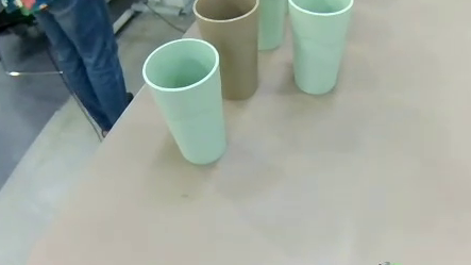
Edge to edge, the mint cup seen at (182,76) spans 75 millimetres.
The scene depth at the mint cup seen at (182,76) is 482 millimetres.
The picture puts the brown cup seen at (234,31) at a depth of 479 millimetres.
